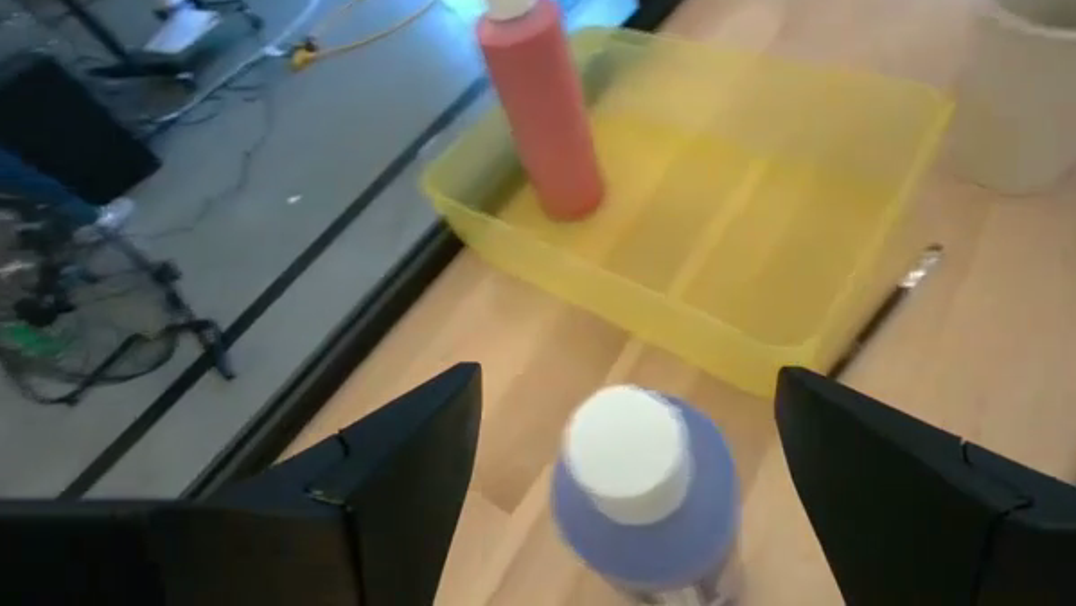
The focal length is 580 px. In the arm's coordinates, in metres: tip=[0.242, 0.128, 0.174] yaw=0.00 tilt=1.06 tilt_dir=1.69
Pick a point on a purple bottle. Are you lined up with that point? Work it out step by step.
Purple bottle: pixel (645, 482)
Spot straight below the gripper: (643, 446)
Gap right in the image ≈ 0.000 m
Gap up in the image ≈ -0.008 m
Image right, in the arm's axes = (cos(yaw), sin(yaw)) = (cos(0.00), sin(0.00)) = (1.000, 0.000)
Image up, in the arm's axes = (-sin(yaw), cos(yaw)) = (0.000, 1.000)
Move = gap right × image right + gap up × image up = 0.000 × (1.000, 0.000) + (-0.008) × (0.000, 1.000) = (0.000, -0.008) m
Target = tip + move = (0.242, 0.128) + (0.000, -0.008) = (0.242, 0.120) m
Length of the move = √(0.000² + (-0.008)²) = 0.008 m
Lined up (within 0.02 m)? 0.008 < 0.02, so yes
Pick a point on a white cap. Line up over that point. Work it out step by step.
White cap: pixel (626, 436)
Spot straight below the gripper: (643, 446)
Gap right in the image ≈ -0.003 m
Gap up in the image ≈ 0.003 m
Image right, in the arm's axes = (cos(yaw), sin(yaw)) = (cos(0.00), sin(0.00)) = (1.000, 0.000)
Image up, in the arm's axes = (-sin(yaw), cos(yaw)) = (0.000, 1.000)
Move = gap right × image right + gap up × image up = -0.003 × (1.000, 0.000) + 0.003 × (0.000, 1.000) = (-0.003, 0.003) m
Target = tip + move = (0.242, 0.128) + (-0.003, 0.003) = (0.239, 0.131) m
Length of the move = √((-0.003)² + 0.003²) = 0.004 m
Lined up to begin with (within 0.02 m)? 0.004 < 0.02, so yes
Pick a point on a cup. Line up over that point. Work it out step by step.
Cup: pixel (1053, 69)
Spot straight below the gripper: (643, 446)
Gap right in the image ≈ 0.195 m
Gap up in the image ≈ 0.189 m
Image right, in the arm's axes = (cos(yaw), sin(yaw)) = (cos(0.00), sin(0.00)) = (1.000, 0.000)
Image up, in the arm's axes = (-sin(yaw), cos(yaw)) = (0.000, 1.000)
Move = gap right × image right + gap up × image up = 0.195 × (1.000, 0.000) + 0.189 × (0.000, 1.000) = (0.195, 0.189) m
Target = tip + move = (0.242, 0.128) + (0.195, 0.189) = (0.437, 0.317) m
Length of the move = √(0.195² + 0.189²) = 0.272 m
Lined up to begin with (within 0.02 m)? 0.272 ≥ 0.02, so no
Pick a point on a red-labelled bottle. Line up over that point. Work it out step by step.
Red-labelled bottle: pixel (521, 38)
Spot straight below the gripper: (643, 446)
Gap right in the image ≈ -0.047 m
Gap up in the image ≈ 0.236 m
Image right, in the arm's axes = (cos(yaw), sin(yaw)) = (cos(0.00), sin(0.00)) = (1.000, 0.000)
Image up, in the arm's axes = (-sin(yaw), cos(yaw)) = (0.000, 1.000)
Move = gap right × image right + gap up × image up = -0.047 × (1.000, 0.000) + 0.236 × (0.000, 1.000) = (-0.047, 0.236) m
Target = tip + move = (0.242, 0.128) + (-0.047, 0.236) = (0.195, 0.364) m
Length of the move = √((-0.047)² + 0.236²) = 0.241 m
Lined up to begin with (within 0.02 m)? 0.241 ≥ 0.02, so no
